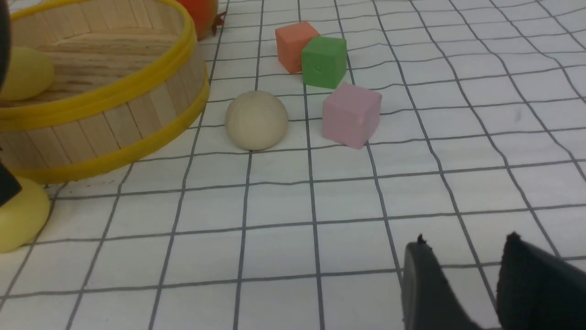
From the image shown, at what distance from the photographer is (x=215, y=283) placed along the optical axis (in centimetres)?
24.5

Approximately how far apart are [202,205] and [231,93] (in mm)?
148

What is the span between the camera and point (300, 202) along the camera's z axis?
287mm

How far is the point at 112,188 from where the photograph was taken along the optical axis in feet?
1.01

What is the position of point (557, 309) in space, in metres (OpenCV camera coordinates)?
(0.050, 0.027, 0.082)

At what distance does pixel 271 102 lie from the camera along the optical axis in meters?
0.33

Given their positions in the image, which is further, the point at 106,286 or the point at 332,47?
the point at 332,47

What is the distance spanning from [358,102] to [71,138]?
0.21 metres

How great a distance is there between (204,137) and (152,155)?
4.4 centimetres

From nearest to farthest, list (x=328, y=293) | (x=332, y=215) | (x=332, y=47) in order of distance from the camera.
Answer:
(x=328, y=293) < (x=332, y=215) < (x=332, y=47)

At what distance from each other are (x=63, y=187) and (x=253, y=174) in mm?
146

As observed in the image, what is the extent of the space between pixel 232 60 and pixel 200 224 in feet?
0.76

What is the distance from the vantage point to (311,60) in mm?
378

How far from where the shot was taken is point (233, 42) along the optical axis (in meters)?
0.48

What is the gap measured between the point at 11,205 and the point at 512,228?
315 millimetres

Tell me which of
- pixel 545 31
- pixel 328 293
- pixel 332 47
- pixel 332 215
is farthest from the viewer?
pixel 545 31

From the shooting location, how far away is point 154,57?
39.0cm

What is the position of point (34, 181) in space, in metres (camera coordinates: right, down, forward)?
(-0.203, 0.007, 0.317)

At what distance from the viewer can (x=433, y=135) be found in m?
0.33

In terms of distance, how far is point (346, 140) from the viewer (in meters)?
0.32

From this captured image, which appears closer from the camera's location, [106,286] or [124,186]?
[106,286]

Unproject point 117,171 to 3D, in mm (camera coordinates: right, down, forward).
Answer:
(-141, -1, 320)

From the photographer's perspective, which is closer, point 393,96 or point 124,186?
point 124,186
